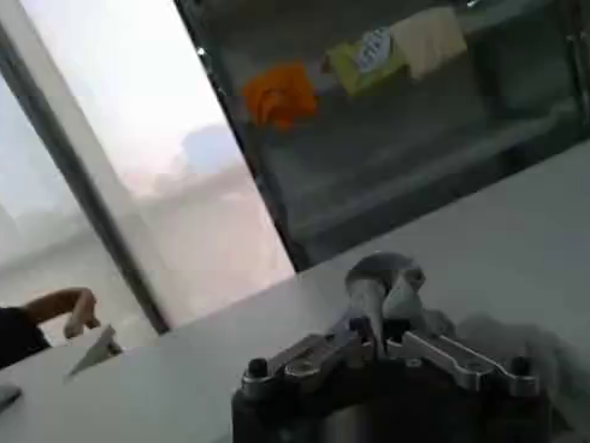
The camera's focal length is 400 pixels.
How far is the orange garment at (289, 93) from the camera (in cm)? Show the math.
Real span ≈ 17.6 cm
Edges: (250, 110), (311, 85)
Span in pixels = √((311 − 250)² + (110 − 85)²) = 66 px
Distance = focal length × real span ÷ span in pixels = 400 × 17.6 ÷ 66 = 106.7 cm
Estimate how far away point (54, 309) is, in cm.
153.0
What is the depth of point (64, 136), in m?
1.541
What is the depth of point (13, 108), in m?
1.492
